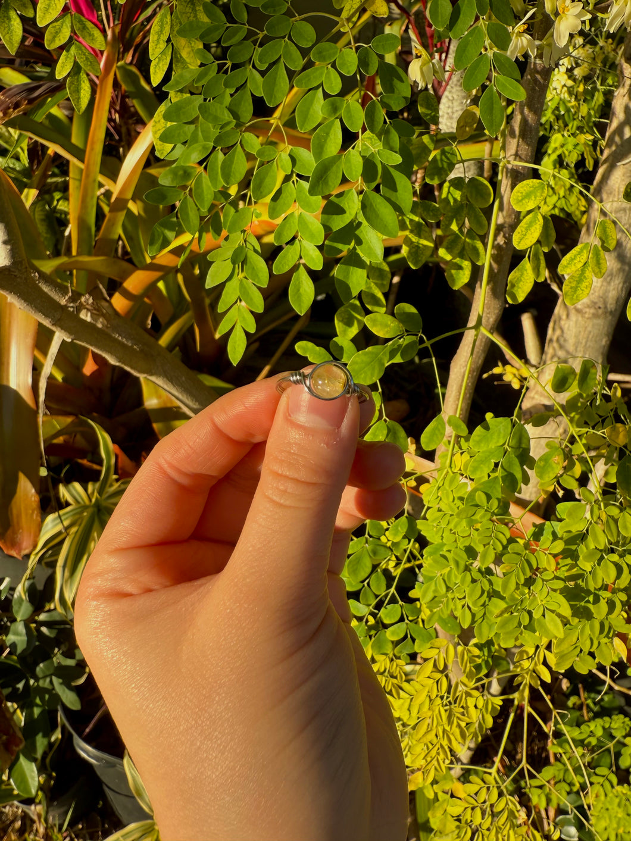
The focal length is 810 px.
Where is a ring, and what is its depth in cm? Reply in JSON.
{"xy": [324, 382], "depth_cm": 19.0}
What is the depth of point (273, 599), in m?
0.18
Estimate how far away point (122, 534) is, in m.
0.21
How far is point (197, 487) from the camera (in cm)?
22.7
